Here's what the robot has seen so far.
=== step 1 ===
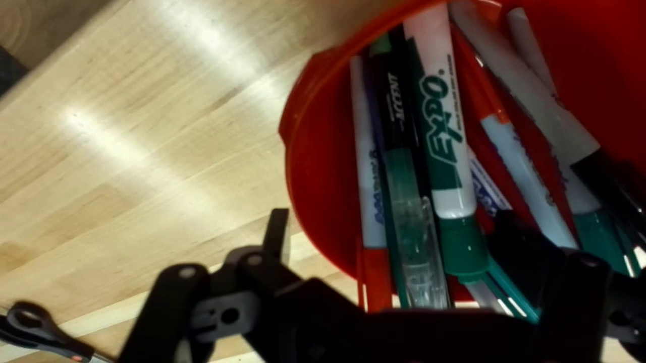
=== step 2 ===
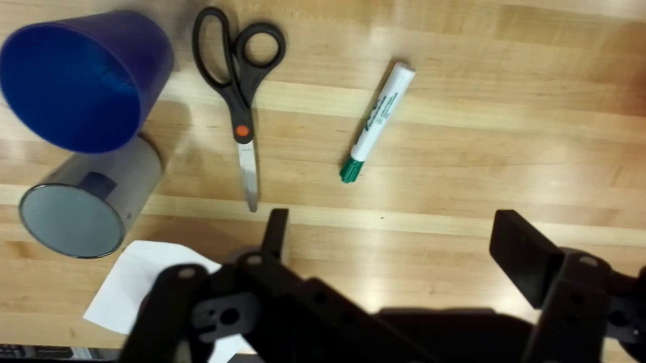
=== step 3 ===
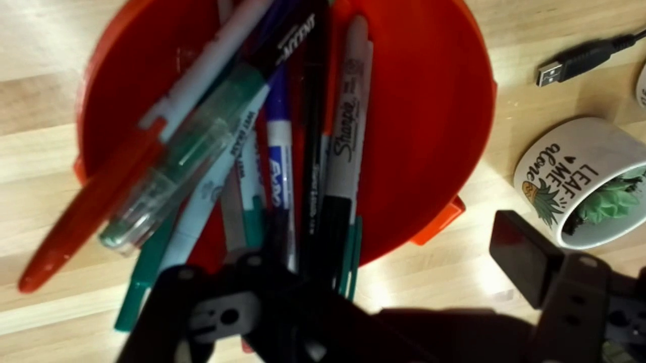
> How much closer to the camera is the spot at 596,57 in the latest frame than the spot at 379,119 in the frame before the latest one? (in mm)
106
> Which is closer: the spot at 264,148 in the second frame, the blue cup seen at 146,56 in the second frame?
blue cup seen at 146,56 in the second frame
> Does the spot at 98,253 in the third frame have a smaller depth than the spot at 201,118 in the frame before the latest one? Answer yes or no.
yes
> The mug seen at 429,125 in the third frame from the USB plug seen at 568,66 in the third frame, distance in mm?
118
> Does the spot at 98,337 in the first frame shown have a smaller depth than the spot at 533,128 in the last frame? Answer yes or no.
no
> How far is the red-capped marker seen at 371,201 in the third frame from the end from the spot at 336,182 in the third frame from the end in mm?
24
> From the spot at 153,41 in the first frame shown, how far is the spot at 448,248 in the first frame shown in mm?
169
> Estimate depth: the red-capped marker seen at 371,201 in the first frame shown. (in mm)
154
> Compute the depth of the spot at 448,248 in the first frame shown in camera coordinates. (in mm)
141
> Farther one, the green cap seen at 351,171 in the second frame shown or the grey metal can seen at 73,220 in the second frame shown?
green cap
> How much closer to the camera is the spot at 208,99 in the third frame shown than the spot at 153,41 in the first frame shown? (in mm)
58
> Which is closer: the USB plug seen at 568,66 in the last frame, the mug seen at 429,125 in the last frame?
mug
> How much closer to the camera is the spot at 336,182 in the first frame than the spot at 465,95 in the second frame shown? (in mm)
156
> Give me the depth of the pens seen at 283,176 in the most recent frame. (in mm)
149
